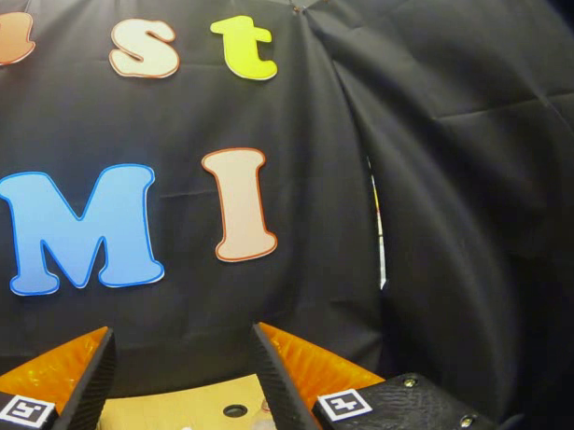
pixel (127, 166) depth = 21 inches
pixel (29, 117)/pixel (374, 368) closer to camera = pixel (29, 117)
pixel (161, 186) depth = 22 inches
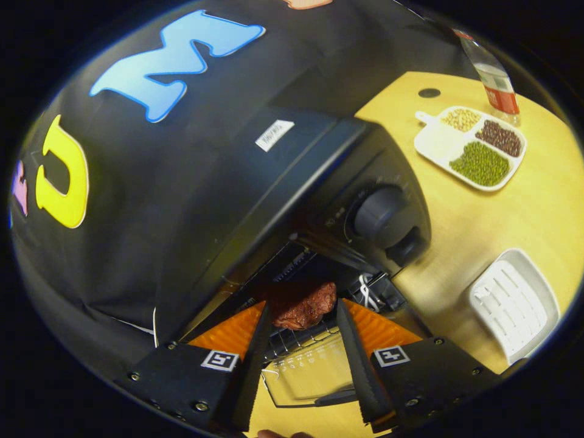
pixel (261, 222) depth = 4 inches
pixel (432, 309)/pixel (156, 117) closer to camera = pixel (432, 309)
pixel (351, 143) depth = 3 inches
